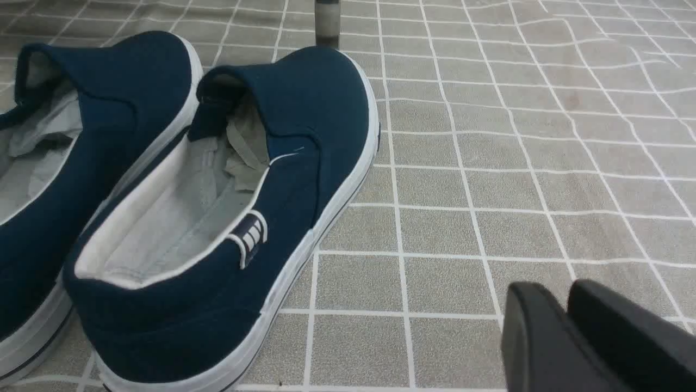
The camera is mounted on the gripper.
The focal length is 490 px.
<question>How far back from the spot at (x=130, y=202) is the spot at (x=440, y=224) along the optical axis? A rough figure will do.</question>
<answer>About 0.08 meters.</answer>
<question>Calculate the distance from the spot at (x=440, y=224) to the spot at (x=150, y=271). A rough figure will do.</question>
<answer>Just about 0.17 meters.</answer>
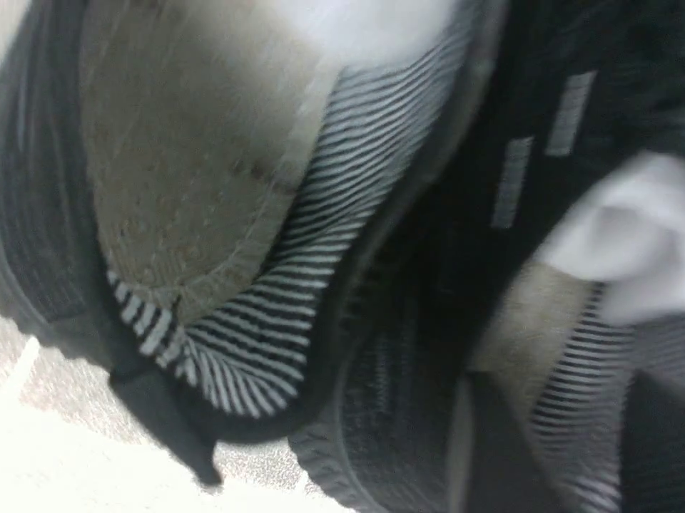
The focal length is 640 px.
<question>Calculate the distance from the spot at (x=98, y=480) to the spot at (x=24, y=434). A rough figure will do.</question>
<answer>Just about 0.03 meters.</answer>
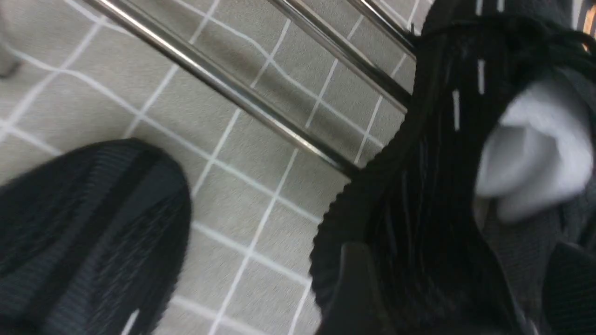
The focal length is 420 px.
<question>Calculate the distance from the spot at (x=77, y=134) to the spot at (x=182, y=137). A rough figure will do.</question>
<answer>Just about 0.06 meters.</answer>
